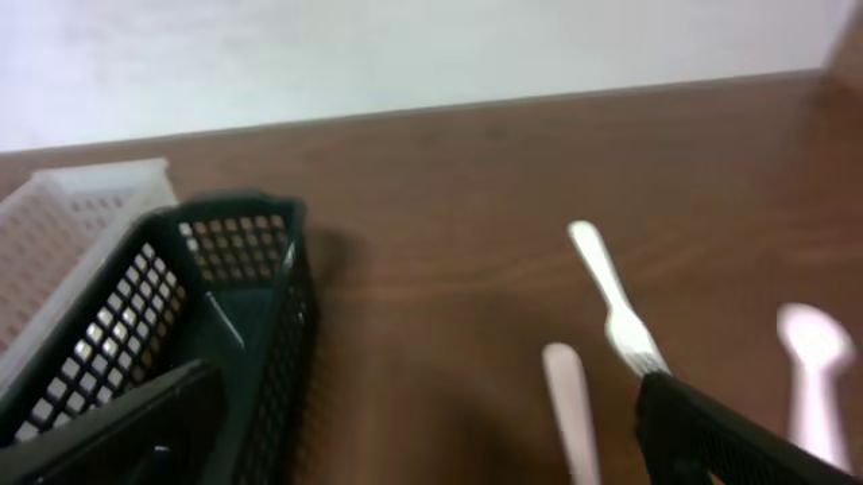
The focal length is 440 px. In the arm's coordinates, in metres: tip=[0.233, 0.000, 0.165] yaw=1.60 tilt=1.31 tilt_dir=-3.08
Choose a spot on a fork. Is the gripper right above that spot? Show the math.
Fork: at (614, 303)
Going straight down, the gripper lands: below the picture
Gap right in the picture ≈ 0.116 m
Gap up in the picture ≈ 0.174 m
Picture right, in the arm's axes = (cos(yaw), sin(yaw)) = (cos(1.60), sin(1.60)) = (-0.029, 1.000)
Picture up, in the arm's axes = (-sin(yaw), cos(yaw)) = (-1.000, -0.029)
Move = gap right × picture right + gap up × picture up = 0.116 × (-0.029, 1.000) + 0.174 × (-1.000, -0.029) = (-0.177, 0.111) m
Goal = tip + move = (0.233, 0.000) + (-0.177, 0.111) = (0.056, 0.111) m
Length of the move = √((-0.177)² + 0.111²) = 0.209 m
Lined up (within 0.02 m)? 0.209 ≥ 0.02, so no
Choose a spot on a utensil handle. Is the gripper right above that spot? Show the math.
Utensil handle: at (573, 418)
Going straight down, the gripper lands: below the picture
Gap right in the picture ≈ 0.065 m
Gap up in the picture ≈ 0.086 m
Picture right, in the arm's axes = (cos(yaw), sin(yaw)) = (cos(1.60), sin(1.60)) = (-0.029, 1.000)
Picture up, in the arm's axes = (-sin(yaw), cos(yaw)) = (-1.000, -0.029)
Move = gap right × picture right + gap up × picture up = 0.065 × (-0.029, 1.000) + 0.086 × (-1.000, -0.029) = (-0.088, 0.063) m
Goal = tip + move = (0.233, 0.000) + (-0.088, 0.063) = (0.145, 0.063) m
Length of the move = √((-0.088)² + 0.063²) = 0.108 m
Lined up (within 0.02 m)? 0.108 ≥ 0.02, so no
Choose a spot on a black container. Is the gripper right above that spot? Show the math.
Black container: at (202, 310)
Going straight down, the gripper lands: below the picture
Gap right in the picture ≈ -0.212 m
Gap up in the picture ≈ 0.188 m
Picture right, in the arm's axes = (cos(yaw), sin(yaw)) = (cos(1.60), sin(1.60)) = (-0.029, 1.000)
Picture up, in the arm's axes = (-sin(yaw), cos(yaw)) = (-1.000, -0.029)
Move = gap right × picture right + gap up × picture up = -0.212 × (-0.029, 1.000) + 0.188 × (-1.000, -0.029) = (-0.182, -0.217) m
Goal = tip + move = (0.233, 0.000) + (-0.182, -0.217) = (0.051, -0.217) m
Length of the move = √((-0.182)² + (-0.217)²) = 0.283 m
Lined up (within 0.02 m)? 0.283 ≥ 0.02, so no
